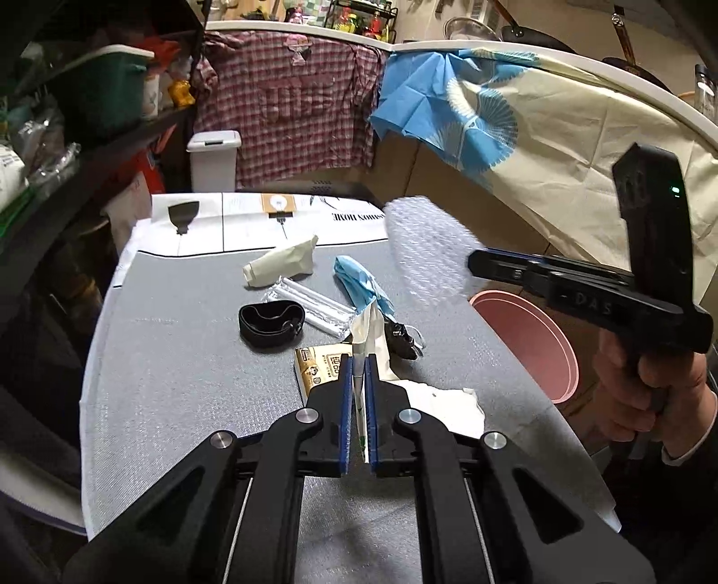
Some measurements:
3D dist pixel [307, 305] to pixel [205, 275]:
5 inches
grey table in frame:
yes
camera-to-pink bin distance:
20 inches
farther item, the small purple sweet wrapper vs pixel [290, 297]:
not found
